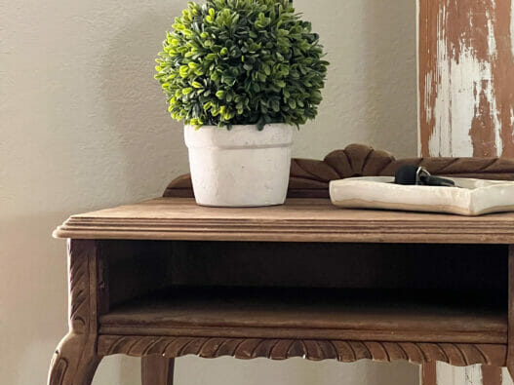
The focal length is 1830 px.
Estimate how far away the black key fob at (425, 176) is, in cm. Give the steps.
Edge pixels: (393, 180), (454, 182)
True span ≈ 5.7 cm
Span in the image = √((454 − 393)² + (182 − 180)²) = 61 px
Depth = focal length × true span / span in the image = 1830 × 5.7 / 61 = 171.0 cm
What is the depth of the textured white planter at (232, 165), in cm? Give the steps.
Edge pixels: (189, 165), (290, 165)
True span ≈ 9.6 cm
Span in the image = 290 − 189 = 101 px
Depth = focal length × true span / span in the image = 1830 × 9.6 / 101 = 173.9 cm
